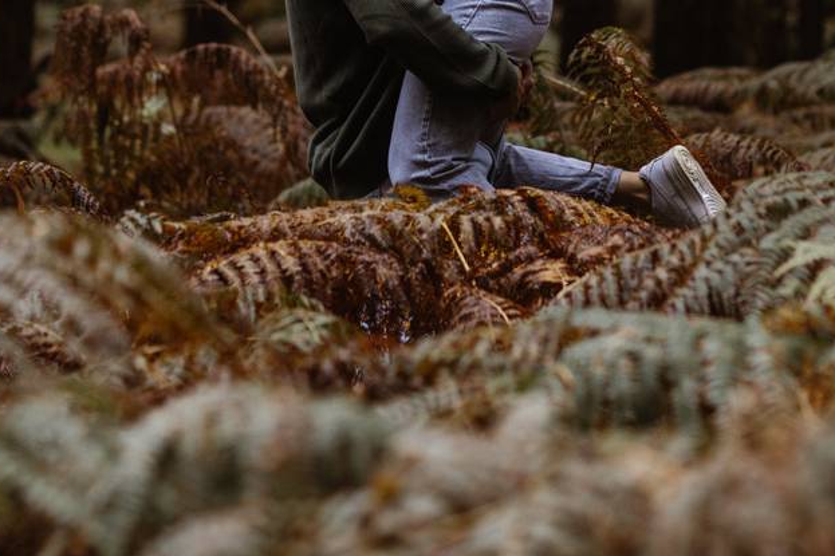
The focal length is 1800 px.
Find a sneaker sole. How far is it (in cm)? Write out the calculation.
Position in the image: (698, 180)
Opposite edges: (676, 146), (720, 212)
Size in pixels = √((720 − 676)² + (212 − 146)²) = 79 px
Actual size ≈ 16.2 cm
Distance from the camera = focal length × actual size ÷ size in pixels = 1800 × 16.2 ÷ 79 = 369.1 cm
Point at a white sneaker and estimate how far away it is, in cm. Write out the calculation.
Position in the image: (681, 189)
Opposite edges: (654, 158), (708, 220)
Size in pixels = √((708 − 654)² + (220 − 158)²) = 82 px
Actual size ≈ 16.8 cm
Distance from the camera = focal length × actual size ÷ size in pixels = 1800 × 16.8 ÷ 82 = 368.8 cm
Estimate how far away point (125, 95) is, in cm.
489.0
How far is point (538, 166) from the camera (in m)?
3.999
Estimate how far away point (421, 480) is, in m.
2.237
